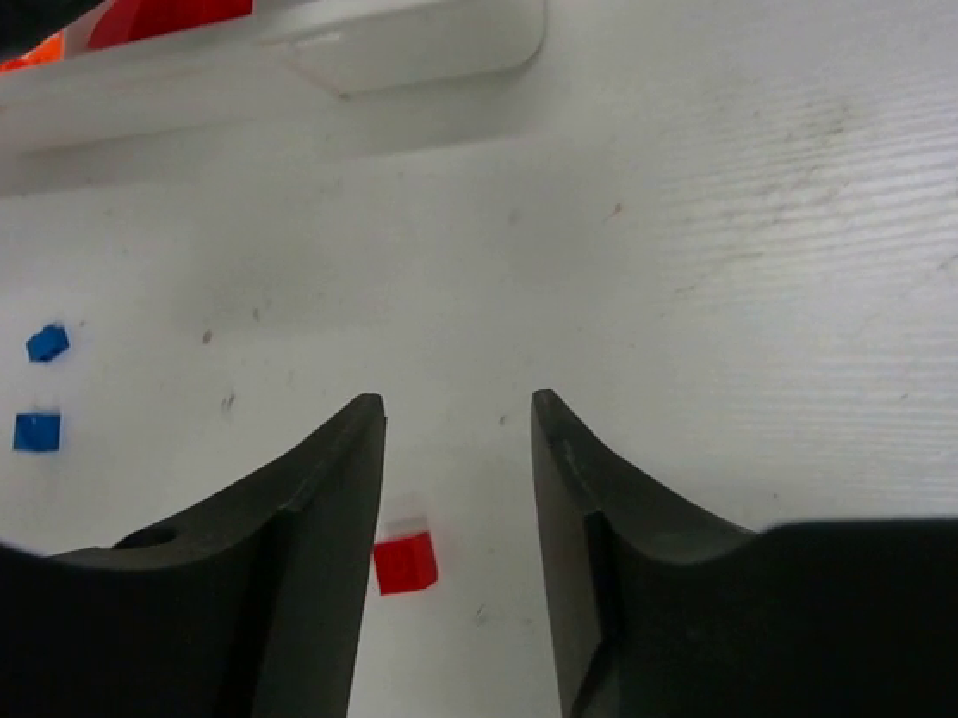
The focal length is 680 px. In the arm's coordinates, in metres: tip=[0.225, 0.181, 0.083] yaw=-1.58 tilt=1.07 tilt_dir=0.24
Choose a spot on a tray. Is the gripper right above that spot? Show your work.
Tray: pixel (409, 47)
Where the gripper would land: (548, 407)
Gap right in the picture: about -0.026 m
Gap up in the picture: about 0.102 m
Picture right, in the arm's axes = (cos(yaw), sin(yaw)) = (cos(-1.58), sin(-1.58)) = (-0.009, -1.000)
Picture up, in the arm's axes = (-sin(yaw), cos(yaw)) = (1.000, -0.009)
Move = gap right * picture right + gap up * picture up = -0.026 * (-0.009, -1.000) + 0.102 * (1.000, -0.009) = (0.102, 0.025) m
New position = tip + move = (0.225, 0.181) + (0.102, 0.025) = (0.327, 0.206) m
Distance to move = sqrt(0.102^2 + 0.025^2) = 0.105 m
Lined up (within 0.02 m)? 0.105 >= 0.02, so no
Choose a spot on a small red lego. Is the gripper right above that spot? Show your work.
Small red lego: pixel (405, 562)
Where the gripper would land: (548, 407)
Gap right in the picture: about -0.046 m
Gap up in the picture: about -0.047 m
Picture right, in the arm's axes = (cos(yaw), sin(yaw)) = (cos(-1.58), sin(-1.58)) = (-0.009, -1.000)
Picture up, in the arm's axes = (-sin(yaw), cos(yaw)) = (1.000, -0.009)
Move = gap right * picture right + gap up * picture up = -0.046 * (-0.009, -1.000) + (-0.047) * (1.000, -0.009) = (-0.047, 0.046) m
New position = tip + move = (0.225, 0.181) + (-0.047, 0.046) = (0.178, 0.227) m
Distance to move = sqrt((-0.047)^2 + 0.046^2) = 0.066 m
Lined up (within 0.02 m)? 0.066 >= 0.02, so no
